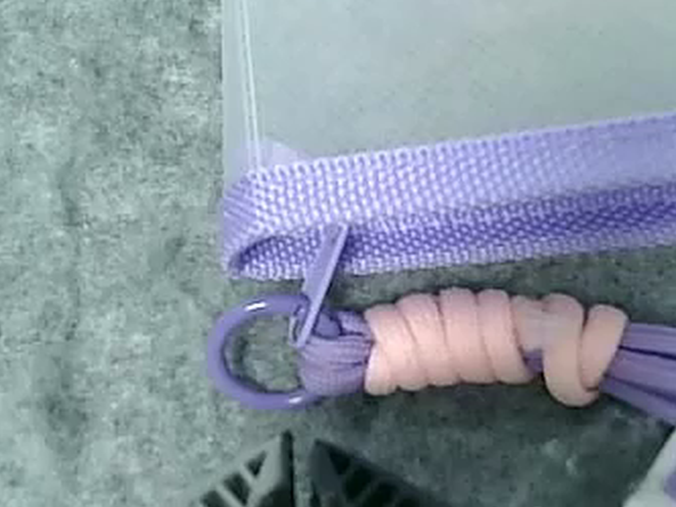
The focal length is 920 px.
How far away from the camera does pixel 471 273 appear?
0.516 feet

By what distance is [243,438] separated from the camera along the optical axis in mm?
152

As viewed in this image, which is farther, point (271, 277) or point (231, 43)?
point (231, 43)

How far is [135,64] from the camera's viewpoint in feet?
0.583

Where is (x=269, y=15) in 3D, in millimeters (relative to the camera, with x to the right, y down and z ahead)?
(-13, -45, 178)

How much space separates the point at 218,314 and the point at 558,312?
0.190 feet

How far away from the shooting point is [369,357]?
0.143 metres

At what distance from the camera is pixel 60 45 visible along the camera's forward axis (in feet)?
0.592

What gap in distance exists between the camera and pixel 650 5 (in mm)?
172

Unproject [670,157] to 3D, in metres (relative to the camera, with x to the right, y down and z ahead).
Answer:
(0.044, -0.013, 0.123)

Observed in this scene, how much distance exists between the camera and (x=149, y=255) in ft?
0.540

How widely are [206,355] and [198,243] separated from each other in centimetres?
2.1

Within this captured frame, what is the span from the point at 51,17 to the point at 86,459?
8.6 centimetres

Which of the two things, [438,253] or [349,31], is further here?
[349,31]

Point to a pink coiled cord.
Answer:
(483, 345)

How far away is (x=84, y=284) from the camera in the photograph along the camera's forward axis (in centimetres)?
16.4

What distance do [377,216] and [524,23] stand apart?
0.220 ft

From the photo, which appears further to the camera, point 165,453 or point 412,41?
point 412,41
